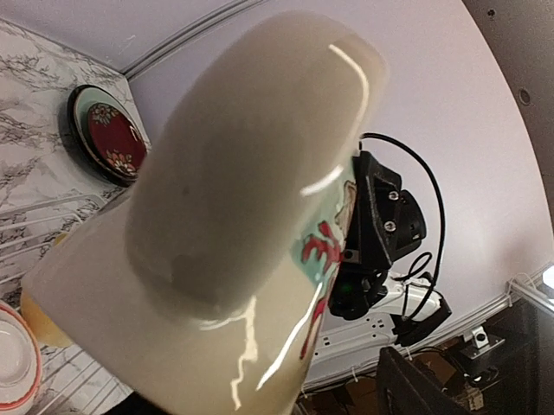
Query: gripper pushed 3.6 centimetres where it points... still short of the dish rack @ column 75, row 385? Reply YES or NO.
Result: YES.
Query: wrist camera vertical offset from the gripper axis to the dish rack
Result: That's 17.7 centimetres down, gripper frame.
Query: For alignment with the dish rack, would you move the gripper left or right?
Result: Left, no doubt.
